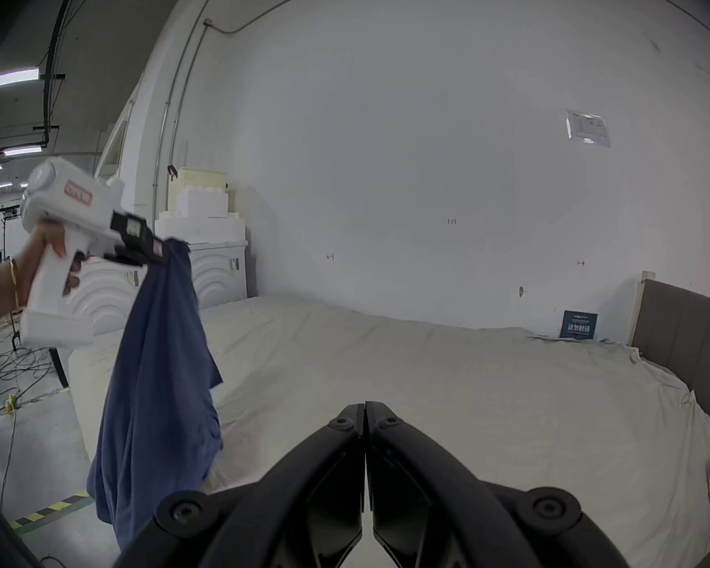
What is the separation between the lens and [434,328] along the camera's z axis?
1009 mm

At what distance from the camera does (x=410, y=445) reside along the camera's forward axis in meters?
0.068

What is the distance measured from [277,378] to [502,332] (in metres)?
0.880

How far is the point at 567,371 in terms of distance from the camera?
558mm

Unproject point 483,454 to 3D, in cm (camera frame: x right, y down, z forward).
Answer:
(22.3, 29.9, 34.7)

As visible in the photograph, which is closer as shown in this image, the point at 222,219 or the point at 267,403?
the point at 267,403

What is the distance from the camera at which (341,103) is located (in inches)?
48.59

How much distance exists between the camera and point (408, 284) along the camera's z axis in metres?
1.214

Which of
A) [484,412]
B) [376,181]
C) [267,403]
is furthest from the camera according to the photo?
[376,181]

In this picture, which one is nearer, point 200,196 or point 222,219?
point 200,196

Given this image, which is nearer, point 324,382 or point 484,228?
point 324,382

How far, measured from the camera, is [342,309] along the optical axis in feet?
4.277

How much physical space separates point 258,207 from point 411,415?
5.266 feet

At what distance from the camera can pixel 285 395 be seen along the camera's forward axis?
54.0 cm

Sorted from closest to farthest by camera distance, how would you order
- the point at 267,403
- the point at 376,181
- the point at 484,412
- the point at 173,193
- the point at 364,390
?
1. the point at 484,412
2. the point at 267,403
3. the point at 364,390
4. the point at 376,181
5. the point at 173,193

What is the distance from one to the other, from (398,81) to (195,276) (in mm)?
1502

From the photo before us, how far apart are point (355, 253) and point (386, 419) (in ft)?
4.152

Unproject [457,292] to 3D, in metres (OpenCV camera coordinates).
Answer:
(0.464, 0.037, 1.108)

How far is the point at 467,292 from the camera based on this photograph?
1.084m

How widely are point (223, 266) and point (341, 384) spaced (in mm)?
1176

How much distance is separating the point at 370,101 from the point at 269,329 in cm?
123.9

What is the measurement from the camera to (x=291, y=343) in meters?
0.839

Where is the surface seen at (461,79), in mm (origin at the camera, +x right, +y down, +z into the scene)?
(497, -1008, 919)
